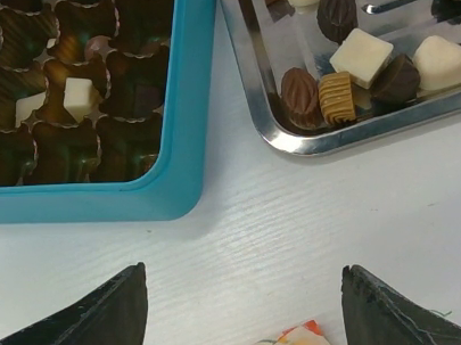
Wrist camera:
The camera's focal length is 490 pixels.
Is the cream cube at x=362, y=55 narrow enough for the fingers, given they open to 5.2 centimeters? Answer: Yes
Taking the cream cube at x=362, y=55 as the starting point, is the partly teal box at x=158, y=197 up or down in the frame? Answer: Down
What horizontal direction, left or right, takes the cream cube at x=362, y=55 to the partly teal box at x=158, y=197 in this picture? Answer: Left
